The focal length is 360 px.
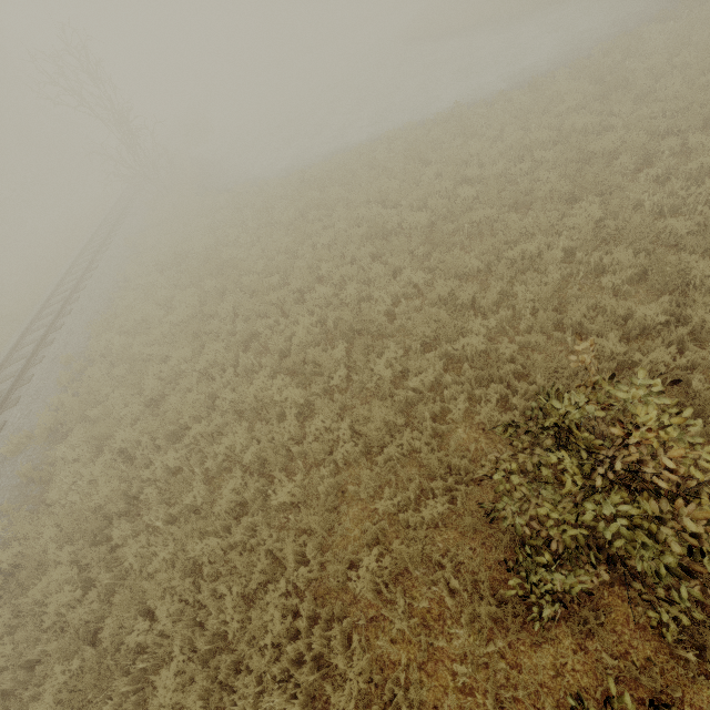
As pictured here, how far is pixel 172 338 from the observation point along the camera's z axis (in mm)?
10938

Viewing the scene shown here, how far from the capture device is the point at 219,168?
25328 millimetres

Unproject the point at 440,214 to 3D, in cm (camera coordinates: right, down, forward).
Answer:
(240, -392, 992)

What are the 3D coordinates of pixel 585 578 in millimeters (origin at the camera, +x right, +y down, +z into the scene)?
(1952, 1895, 3010)

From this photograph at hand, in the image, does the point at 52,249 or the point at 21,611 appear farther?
the point at 52,249

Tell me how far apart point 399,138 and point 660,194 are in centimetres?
1086

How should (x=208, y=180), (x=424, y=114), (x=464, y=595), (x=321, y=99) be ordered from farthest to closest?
1. (x=321, y=99)
2. (x=208, y=180)
3. (x=424, y=114)
4. (x=464, y=595)

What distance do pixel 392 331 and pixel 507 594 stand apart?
5.18m

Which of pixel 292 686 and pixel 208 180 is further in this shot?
pixel 208 180

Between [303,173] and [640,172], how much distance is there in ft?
39.7

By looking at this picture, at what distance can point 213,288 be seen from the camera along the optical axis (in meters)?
12.5

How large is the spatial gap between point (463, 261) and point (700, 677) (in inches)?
281

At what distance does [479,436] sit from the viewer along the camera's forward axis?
562 cm

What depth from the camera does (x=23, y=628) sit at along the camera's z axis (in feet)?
19.9

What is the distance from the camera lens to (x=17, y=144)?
31.7 metres

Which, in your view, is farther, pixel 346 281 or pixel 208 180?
pixel 208 180

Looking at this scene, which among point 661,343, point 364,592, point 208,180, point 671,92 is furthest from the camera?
point 208,180

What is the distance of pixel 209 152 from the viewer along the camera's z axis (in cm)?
3084

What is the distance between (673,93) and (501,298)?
818 centimetres

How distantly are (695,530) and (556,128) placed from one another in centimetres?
1215

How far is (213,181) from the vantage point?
2330 cm

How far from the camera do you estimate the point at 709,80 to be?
9164 millimetres
